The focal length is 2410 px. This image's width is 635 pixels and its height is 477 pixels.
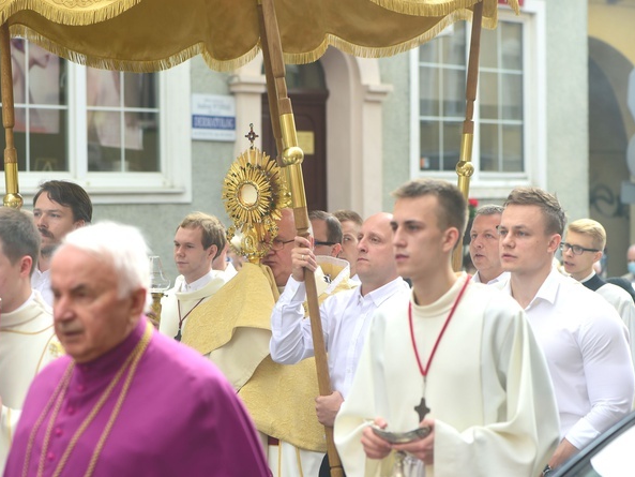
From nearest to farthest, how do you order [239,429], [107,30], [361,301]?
[239,429] < [361,301] < [107,30]

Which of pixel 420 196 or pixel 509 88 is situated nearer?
pixel 420 196

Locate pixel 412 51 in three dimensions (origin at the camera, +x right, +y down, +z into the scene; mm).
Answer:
(1114, -2177, 28180)

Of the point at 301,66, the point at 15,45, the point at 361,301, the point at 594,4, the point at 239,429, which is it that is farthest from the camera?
the point at 594,4

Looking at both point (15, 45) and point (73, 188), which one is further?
point (15, 45)

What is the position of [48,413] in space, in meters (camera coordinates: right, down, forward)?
(-0.72, 0.47, 6.44)

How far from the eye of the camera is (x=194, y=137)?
2451 centimetres

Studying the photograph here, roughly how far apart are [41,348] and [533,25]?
75.1ft

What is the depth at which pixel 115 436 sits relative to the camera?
19.9ft

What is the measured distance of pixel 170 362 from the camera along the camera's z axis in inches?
244

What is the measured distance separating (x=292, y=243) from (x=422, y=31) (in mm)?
2628

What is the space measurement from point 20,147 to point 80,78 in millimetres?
954

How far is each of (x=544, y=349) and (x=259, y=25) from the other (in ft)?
10.5

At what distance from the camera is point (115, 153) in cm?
2396

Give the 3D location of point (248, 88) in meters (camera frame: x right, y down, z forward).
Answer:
(-0.71, -1.55, 24.92)

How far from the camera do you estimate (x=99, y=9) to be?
34.8 feet

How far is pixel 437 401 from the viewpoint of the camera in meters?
7.89

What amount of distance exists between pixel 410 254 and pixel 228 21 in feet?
18.8

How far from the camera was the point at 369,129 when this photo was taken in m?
27.5

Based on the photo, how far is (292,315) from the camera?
10.7 metres

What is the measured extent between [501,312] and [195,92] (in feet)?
54.8

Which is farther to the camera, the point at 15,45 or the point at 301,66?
the point at 301,66

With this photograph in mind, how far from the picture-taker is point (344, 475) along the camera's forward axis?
10603 millimetres
